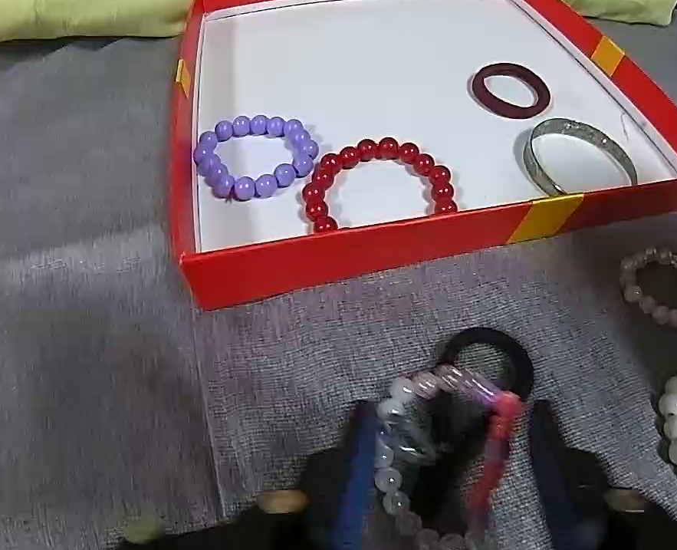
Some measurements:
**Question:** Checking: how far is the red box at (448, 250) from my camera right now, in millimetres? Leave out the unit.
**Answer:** 177

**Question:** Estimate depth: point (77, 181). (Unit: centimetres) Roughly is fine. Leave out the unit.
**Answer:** 22

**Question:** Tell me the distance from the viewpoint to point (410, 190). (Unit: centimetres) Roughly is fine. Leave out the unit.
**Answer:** 20

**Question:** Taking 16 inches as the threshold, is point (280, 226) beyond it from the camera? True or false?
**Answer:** False

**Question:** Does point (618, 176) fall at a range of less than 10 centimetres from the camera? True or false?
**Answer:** False

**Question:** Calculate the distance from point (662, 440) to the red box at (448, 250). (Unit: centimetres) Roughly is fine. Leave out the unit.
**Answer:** 11

